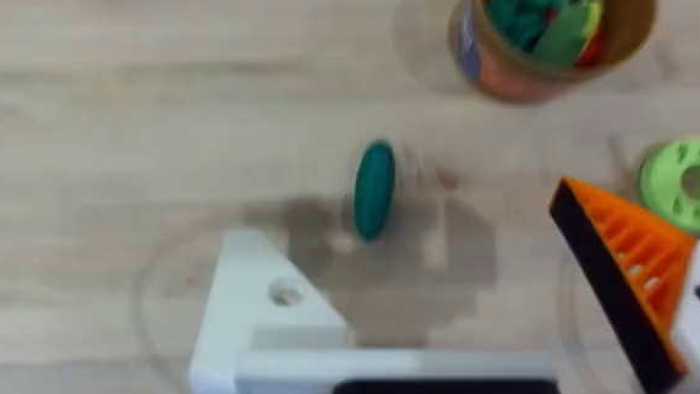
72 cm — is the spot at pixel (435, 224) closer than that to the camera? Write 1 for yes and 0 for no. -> 1
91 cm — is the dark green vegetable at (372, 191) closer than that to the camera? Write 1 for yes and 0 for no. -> 1
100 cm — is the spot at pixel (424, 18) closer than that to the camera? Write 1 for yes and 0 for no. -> 1
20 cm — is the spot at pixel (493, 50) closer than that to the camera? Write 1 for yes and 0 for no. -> 0
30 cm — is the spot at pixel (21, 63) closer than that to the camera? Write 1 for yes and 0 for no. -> 0
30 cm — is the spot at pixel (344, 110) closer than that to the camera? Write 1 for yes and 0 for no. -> 0
